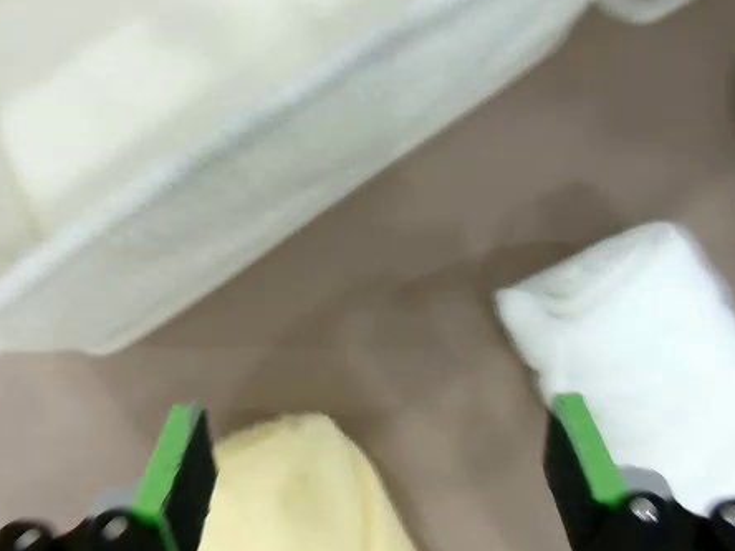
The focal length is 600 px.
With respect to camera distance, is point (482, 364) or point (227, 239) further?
point (482, 364)

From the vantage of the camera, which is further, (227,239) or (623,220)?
(623,220)

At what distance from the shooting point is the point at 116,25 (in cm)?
26.4

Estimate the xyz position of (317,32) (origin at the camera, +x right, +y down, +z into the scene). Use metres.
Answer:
(-0.024, -0.115, 0.267)

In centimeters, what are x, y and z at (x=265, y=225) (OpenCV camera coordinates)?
(-3.7, -1.8, 21.5)

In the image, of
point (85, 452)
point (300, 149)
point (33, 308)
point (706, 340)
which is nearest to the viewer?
point (33, 308)

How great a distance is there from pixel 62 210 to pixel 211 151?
169 mm

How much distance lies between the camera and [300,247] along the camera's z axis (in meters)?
0.265

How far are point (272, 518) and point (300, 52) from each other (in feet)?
0.661

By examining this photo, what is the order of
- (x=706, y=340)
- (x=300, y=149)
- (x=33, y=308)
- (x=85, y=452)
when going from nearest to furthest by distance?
1. (x=33, y=308)
2. (x=300, y=149)
3. (x=706, y=340)
4. (x=85, y=452)

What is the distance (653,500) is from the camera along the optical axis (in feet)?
0.305

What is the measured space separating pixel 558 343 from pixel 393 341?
83 millimetres

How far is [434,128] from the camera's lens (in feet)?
0.834

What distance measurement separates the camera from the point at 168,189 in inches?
5.23

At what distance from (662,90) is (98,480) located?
34.2 cm

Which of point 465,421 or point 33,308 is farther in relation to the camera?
point 465,421

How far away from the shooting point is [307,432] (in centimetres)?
20.8

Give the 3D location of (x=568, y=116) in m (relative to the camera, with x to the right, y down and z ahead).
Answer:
(0.097, -0.076, 0.272)

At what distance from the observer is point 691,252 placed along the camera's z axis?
20.3 centimetres

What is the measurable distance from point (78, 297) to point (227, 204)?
51 mm

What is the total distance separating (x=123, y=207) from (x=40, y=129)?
18.0cm

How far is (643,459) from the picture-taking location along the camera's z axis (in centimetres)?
20.4

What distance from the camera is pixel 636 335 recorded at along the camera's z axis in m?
0.194
